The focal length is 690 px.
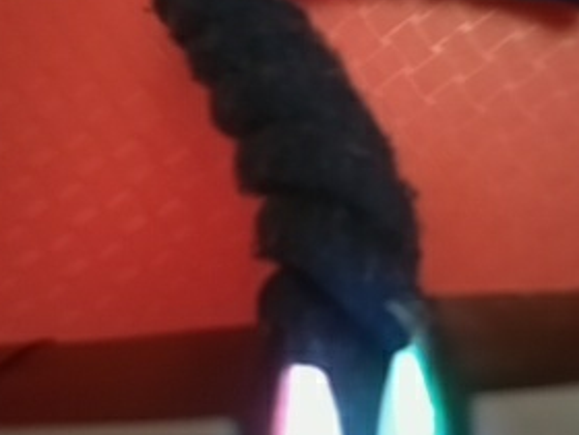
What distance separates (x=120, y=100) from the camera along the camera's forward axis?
5.77 inches

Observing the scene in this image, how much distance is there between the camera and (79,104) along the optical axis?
147mm

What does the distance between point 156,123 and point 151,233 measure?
23 millimetres

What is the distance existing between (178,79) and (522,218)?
0.259 feet

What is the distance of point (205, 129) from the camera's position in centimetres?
14.6

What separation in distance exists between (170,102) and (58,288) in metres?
0.05

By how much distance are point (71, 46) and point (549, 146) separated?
0.10 m

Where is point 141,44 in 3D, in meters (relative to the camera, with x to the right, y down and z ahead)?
(-0.032, -0.036, 0.145)

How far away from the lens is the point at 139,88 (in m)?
0.15

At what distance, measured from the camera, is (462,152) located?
5.61 inches

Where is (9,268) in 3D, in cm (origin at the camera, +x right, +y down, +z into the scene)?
(-6.0, 1.1, 15.2)

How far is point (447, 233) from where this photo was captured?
0.14 meters

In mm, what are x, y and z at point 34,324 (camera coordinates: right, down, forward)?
(-54, 23, 152)

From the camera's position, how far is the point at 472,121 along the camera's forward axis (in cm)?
14.2

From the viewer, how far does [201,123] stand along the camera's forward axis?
0.15 metres

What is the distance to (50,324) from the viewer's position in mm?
152

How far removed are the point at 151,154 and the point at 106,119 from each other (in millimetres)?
12

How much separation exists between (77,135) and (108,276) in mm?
30
